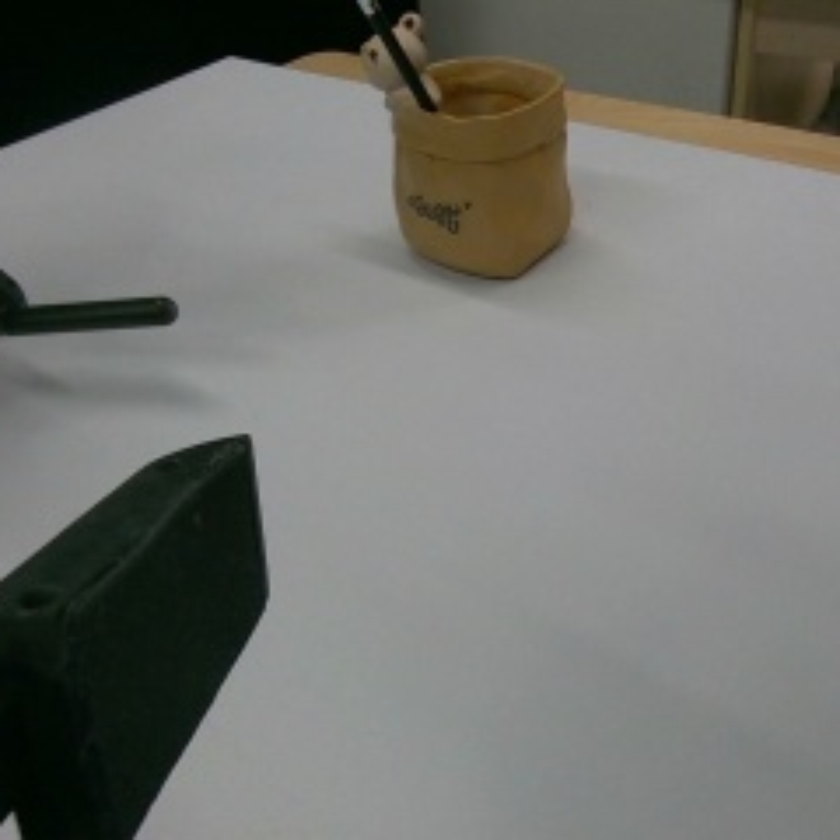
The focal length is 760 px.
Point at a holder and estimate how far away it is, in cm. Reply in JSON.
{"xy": [481, 166], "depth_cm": 31.7}
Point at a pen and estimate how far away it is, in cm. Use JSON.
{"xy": [92, 316], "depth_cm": 29.6}
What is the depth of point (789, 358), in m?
0.30
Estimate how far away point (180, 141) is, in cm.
51.7
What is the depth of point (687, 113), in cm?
53.2
